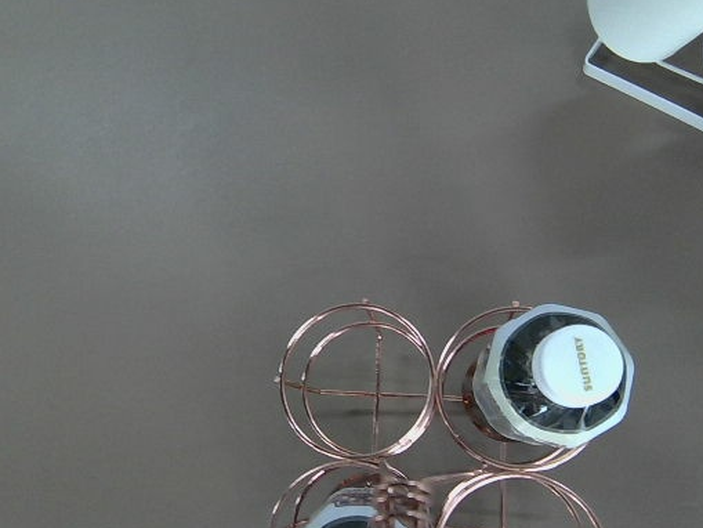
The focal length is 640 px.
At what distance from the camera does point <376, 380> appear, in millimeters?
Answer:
479 millimeters
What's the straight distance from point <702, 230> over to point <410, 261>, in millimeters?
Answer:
207 millimeters
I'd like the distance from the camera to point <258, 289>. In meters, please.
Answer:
0.515 meters
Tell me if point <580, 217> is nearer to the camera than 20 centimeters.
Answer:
no
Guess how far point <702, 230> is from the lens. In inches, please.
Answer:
18.0 inches
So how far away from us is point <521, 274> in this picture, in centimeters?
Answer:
47.6 centimeters
